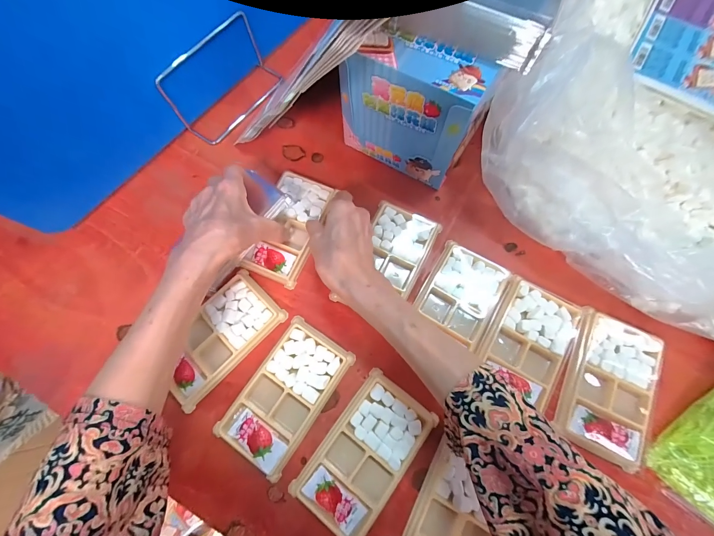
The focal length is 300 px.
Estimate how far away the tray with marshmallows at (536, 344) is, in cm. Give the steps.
Endpoints: (578, 306), (531, 403)
Physical span ≈ 11.5 cm
Apparent span = √((578 − 531)² + (403 − 306)²) = 108 px
Depth = focal length × physical span / apparent span = 300 × 11.5 / 108 = 31.9 cm
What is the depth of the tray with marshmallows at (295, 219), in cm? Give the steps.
Endpoints: (308, 178), (265, 277)
Physical span ≈ 13.1 cm
Apparent span = √((308 − 265)² + (277 − 178)²) = 108 px
Depth = focal length × physical span / apparent span = 300 × 13.1 / 108 = 36.4 cm
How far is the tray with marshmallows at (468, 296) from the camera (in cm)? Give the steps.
Endpoints: (481, 256), (443, 329)
Physical span ≈ 9.3 cm
Apparent span = √((481 − 443)² + (329 − 256)²) = 82 px
Depth = focal length × physical span / apparent span = 300 × 9.3 / 82 = 34.0 cm
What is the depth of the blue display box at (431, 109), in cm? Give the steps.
Endpoints: (339, 66), (473, 133)
Physical span ≈ 16.6 cm
Apparent span = √((473 − 339)² + (133 − 66)²) = 150 px
Depth = focal length × physical span / apparent span = 300 × 16.6 / 150 = 33.2 cm
